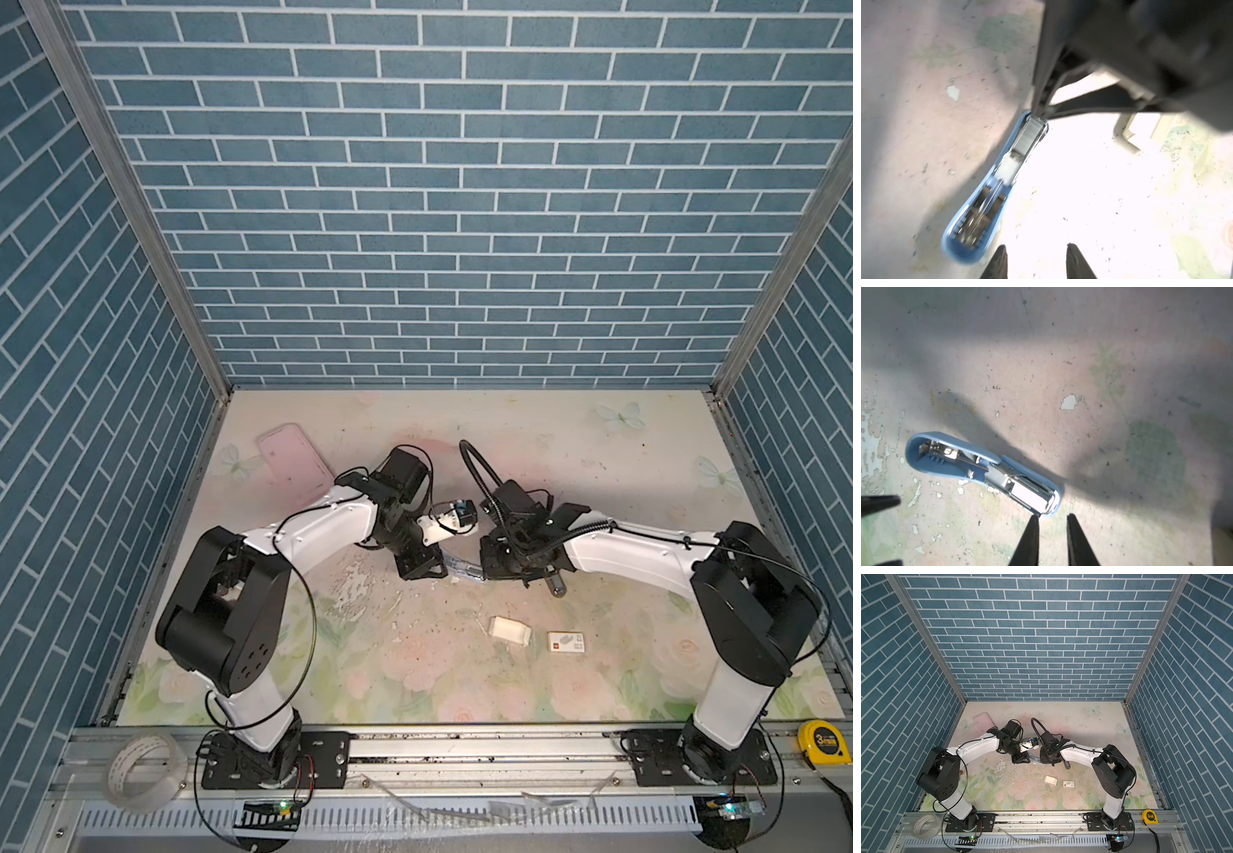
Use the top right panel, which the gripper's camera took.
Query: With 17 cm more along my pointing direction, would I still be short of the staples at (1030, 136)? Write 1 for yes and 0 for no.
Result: 0
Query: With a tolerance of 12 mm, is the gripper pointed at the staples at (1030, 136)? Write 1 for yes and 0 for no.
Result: 0
